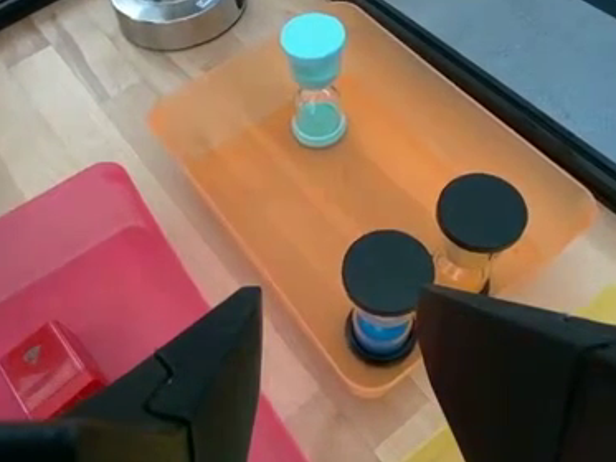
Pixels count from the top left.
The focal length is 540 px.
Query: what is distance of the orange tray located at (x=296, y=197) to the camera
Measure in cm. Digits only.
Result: 41.5
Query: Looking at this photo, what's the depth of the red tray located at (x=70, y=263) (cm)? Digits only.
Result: 40.3
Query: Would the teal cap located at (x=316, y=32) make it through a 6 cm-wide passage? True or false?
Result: True
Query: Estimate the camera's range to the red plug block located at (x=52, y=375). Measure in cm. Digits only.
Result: 32.8
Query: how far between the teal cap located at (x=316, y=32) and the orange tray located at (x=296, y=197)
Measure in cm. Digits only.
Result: 12.2
